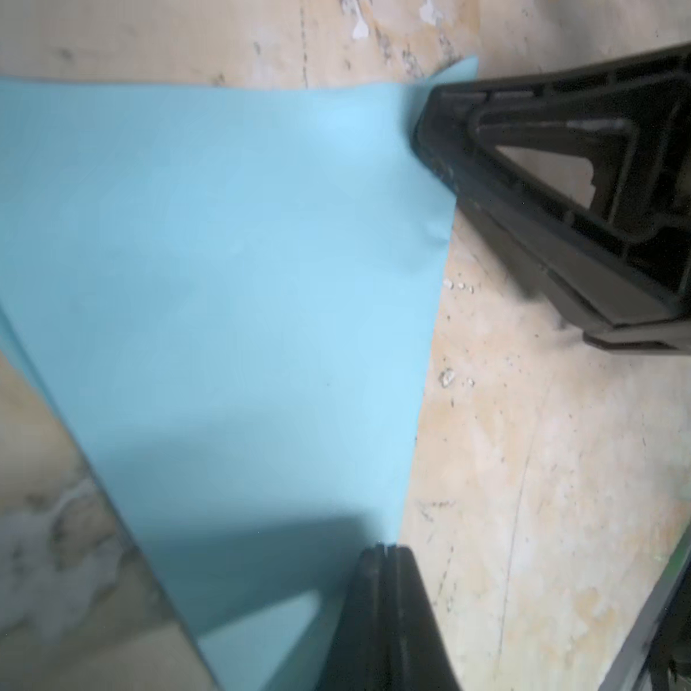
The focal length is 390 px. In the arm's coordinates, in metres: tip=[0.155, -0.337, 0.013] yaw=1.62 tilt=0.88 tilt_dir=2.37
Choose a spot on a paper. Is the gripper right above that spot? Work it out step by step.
Paper: pixel (208, 238)
Going straight down, the gripper lands at: (375, 555)
Gap right in the picture ≈ -0.044 m
Gap up in the picture ≈ 0.069 m
Picture right, in the arm's axes = (cos(yaw), sin(yaw)) = (cos(1.62), sin(1.62)) = (-0.049, 0.999)
Picture up, in the arm's axes = (-sin(yaw), cos(yaw)) = (-0.999, -0.049)
Move = gap right * picture right + gap up * picture up = -0.044 * (-0.049, 0.999) + 0.069 * (-0.999, -0.049) = (-0.067, -0.047) m
Target = tip + move = (0.155, -0.337) + (-0.067, -0.047) = (0.088, -0.384) m
Length of the move = sqrt((-0.067)^2 + (-0.047)^2) = 0.082 m
Lined up (within 0.02 m)? 0.082 >= 0.02, so no
